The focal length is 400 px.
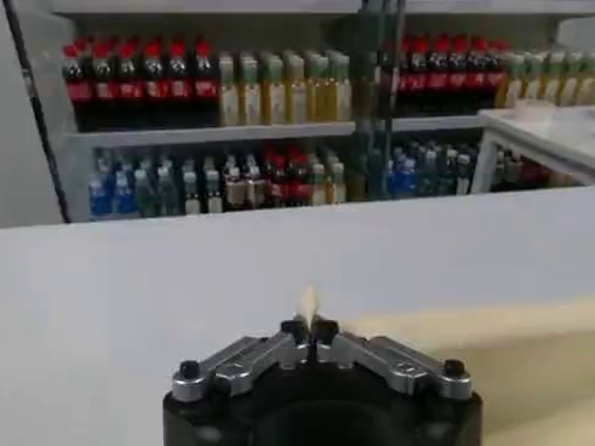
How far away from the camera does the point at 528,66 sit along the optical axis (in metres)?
1.417

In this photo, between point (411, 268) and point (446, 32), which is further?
point (446, 32)

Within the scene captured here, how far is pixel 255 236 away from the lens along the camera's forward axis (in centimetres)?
50.5

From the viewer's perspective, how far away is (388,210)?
1.923 feet

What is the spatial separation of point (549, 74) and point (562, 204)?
1.069 m

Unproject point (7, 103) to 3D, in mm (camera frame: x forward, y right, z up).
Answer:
(1619, -1206, 497)

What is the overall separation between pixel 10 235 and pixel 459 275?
544 mm

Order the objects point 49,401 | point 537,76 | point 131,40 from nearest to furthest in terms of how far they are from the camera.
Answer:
1. point 49,401
2. point 131,40
3. point 537,76

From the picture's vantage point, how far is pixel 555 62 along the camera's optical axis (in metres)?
1.420

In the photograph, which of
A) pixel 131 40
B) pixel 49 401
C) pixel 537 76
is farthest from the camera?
pixel 537 76

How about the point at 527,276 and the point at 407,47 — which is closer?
the point at 527,276

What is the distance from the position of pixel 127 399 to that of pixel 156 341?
60 mm

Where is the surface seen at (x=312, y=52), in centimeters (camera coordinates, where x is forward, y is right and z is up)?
(133.3, 4.7, 56.4)

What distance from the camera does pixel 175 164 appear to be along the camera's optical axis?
1.418 m

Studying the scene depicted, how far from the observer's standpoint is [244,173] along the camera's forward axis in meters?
1.364

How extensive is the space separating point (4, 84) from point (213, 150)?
0.935 m

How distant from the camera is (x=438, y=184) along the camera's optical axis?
1.510 meters

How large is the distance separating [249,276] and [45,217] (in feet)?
5.890

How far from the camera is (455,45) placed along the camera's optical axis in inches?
53.88

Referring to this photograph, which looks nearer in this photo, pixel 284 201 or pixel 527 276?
pixel 527 276

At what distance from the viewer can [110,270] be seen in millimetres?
430

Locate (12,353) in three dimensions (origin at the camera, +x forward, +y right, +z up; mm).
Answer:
(320, -236, -108)

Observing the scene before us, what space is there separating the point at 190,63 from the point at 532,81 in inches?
45.89
